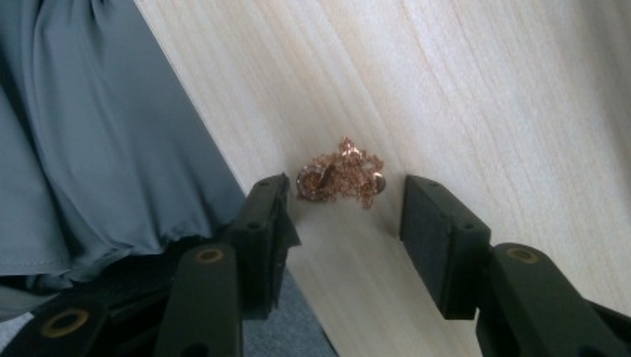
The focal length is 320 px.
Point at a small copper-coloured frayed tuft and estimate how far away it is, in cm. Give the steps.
Pixel: (343, 171)
Edges: (307, 166), (381, 175)
Size in pixels = sqrt((381 - 307)^2 + (175 - 166)^2) = 75 px
Actual size: about 2.5 cm
Depth = focal length * actual size / size in pixels = 320 * 2.5 / 75 = 10.7 cm
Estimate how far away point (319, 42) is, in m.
0.100
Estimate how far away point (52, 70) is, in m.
0.152
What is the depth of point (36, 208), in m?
0.159
